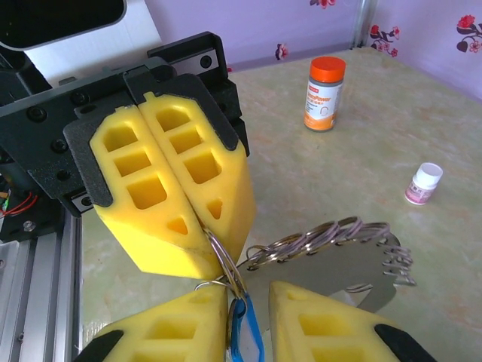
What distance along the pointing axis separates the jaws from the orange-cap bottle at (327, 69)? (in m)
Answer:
0.381 metres.
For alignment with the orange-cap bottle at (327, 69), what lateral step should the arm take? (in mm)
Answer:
Right: 119 millimetres.
